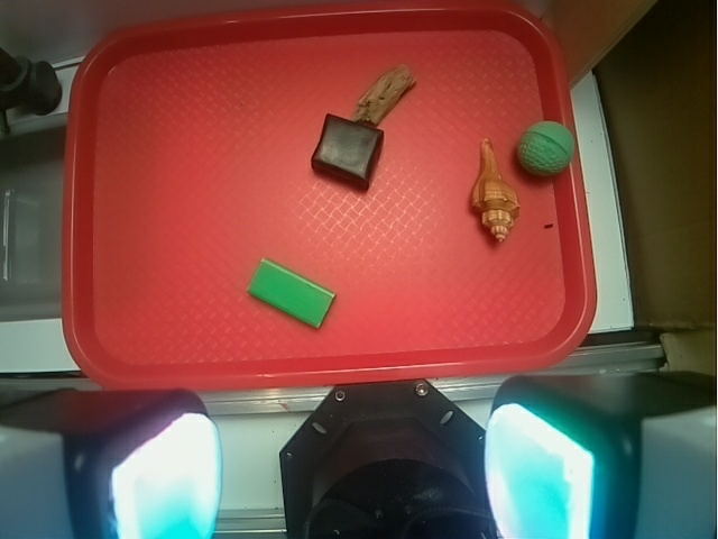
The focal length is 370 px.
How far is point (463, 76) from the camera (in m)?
0.305
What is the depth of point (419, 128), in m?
0.301
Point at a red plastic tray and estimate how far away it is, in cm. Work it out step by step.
Position in the image: (113, 338)
Opposite edges: (62, 213), (580, 178)
Size in the image = √((580 - 62)² + (213 - 178)²) = 519 px
Actual size ≈ 41.1 cm
Depth = focal length × actual size / size in the image = 370 × 41.1 / 519 = 29.3 cm
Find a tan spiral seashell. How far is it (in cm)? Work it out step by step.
Position in the image: (494, 191)
Opposite edges: (471, 201), (506, 183)
Size in the image = √((506 - 471)² + (201 - 183)²) = 39 px
Actual size ≈ 2.8 cm
Depth = focal length × actual size / size in the image = 370 × 2.8 / 39 = 26.6 cm
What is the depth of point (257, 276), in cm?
28.2
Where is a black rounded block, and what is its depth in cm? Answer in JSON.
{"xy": [346, 149], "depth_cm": 28.1}
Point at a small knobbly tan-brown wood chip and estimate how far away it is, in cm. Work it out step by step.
Position in the image: (384, 92)
Opposite edges: (361, 120), (407, 69)
Size in the image = √((407 - 361)² + (120 - 69)²) = 69 px
Actual size ≈ 5.6 cm
Depth = focal length × actual size / size in the image = 370 × 5.6 / 69 = 30.0 cm
